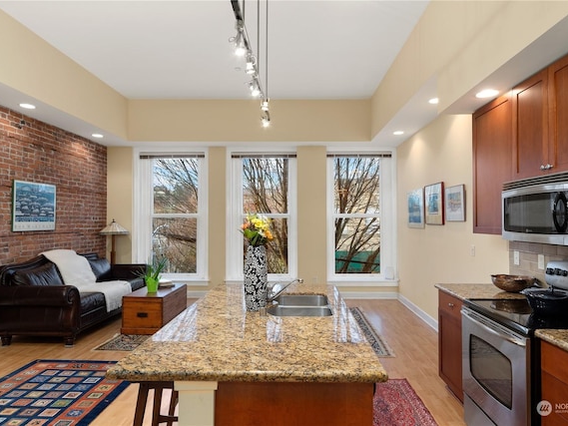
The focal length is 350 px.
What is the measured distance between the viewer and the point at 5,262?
13.2 ft

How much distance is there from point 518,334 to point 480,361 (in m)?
0.47

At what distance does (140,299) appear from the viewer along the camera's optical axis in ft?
13.3

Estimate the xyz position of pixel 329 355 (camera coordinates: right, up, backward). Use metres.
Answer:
(0.17, -0.53, -1.30)

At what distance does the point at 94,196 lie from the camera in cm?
574

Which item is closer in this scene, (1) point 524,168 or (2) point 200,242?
(1) point 524,168

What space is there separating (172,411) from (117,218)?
469cm

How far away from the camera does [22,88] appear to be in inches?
140

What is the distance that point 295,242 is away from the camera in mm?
6020

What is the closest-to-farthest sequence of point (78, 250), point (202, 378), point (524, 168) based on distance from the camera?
point (202, 378) < point (524, 168) < point (78, 250)

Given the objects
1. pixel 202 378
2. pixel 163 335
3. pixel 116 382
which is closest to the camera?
pixel 202 378

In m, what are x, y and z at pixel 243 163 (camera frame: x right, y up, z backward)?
(-0.71, 0.87, -6.07)

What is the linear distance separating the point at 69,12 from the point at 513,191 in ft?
13.3

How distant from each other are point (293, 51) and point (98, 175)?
389cm

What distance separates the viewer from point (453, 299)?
2489mm

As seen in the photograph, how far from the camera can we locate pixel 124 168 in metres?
6.08

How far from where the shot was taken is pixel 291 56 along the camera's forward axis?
4.08 m

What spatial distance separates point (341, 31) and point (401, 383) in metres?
3.36

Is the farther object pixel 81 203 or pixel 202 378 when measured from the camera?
pixel 81 203

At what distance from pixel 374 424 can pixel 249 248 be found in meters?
1.46

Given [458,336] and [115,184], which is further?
[115,184]

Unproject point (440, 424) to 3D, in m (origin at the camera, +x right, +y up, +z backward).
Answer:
(1.04, -1.41, -2.30)

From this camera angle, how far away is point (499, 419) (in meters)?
1.83
